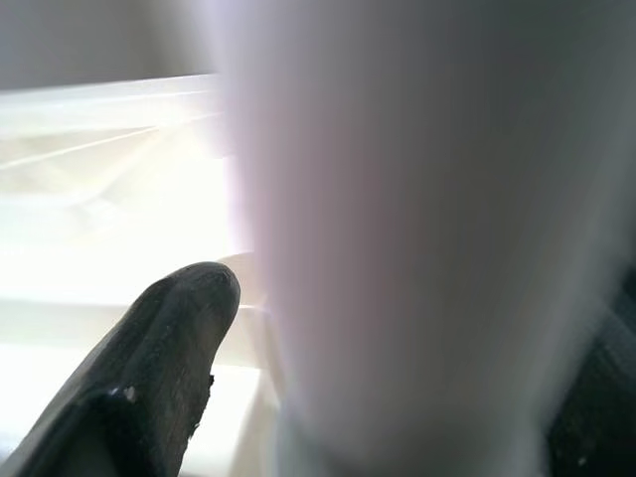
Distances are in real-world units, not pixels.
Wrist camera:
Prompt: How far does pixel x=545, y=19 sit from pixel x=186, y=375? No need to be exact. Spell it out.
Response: One hundred four millimetres.

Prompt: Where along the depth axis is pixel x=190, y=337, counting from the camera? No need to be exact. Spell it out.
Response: Seventy-two millimetres.

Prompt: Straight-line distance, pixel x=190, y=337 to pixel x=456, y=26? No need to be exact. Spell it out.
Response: Eighty-four millimetres.

